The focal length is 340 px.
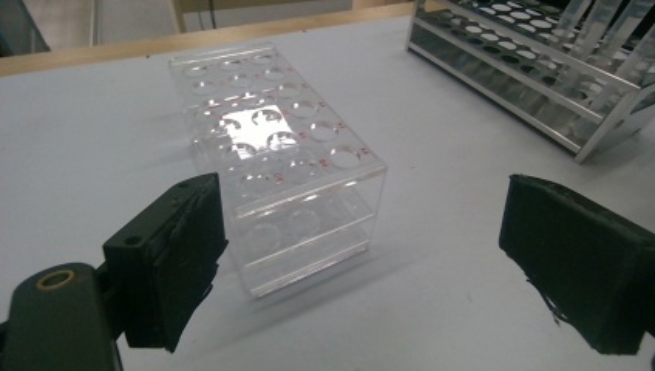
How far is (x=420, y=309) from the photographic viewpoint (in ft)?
0.629

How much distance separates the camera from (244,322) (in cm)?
18.1

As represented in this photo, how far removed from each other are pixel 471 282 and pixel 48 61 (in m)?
0.515

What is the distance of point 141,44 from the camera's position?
0.447 m

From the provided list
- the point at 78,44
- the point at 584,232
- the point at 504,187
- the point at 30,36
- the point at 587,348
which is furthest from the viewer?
the point at 78,44

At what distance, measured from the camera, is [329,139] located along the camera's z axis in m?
0.182

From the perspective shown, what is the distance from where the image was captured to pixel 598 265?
7.0cm

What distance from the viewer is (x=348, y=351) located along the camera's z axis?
17.4 cm

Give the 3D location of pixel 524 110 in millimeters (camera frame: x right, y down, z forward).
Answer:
(187, -71, 316)

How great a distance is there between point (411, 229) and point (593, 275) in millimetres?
160

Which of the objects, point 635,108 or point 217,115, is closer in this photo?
point 217,115

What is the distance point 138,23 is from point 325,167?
2504 mm

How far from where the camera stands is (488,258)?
0.218 metres

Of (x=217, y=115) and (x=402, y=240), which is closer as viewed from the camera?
(x=217, y=115)

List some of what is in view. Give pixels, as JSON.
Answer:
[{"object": "clear acrylic rack", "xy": [278, 155]}]

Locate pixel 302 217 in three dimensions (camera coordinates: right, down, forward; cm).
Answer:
(-1.3, 1.6, 17.6)

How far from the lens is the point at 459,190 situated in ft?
0.851

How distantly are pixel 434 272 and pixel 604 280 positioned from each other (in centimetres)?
14.4
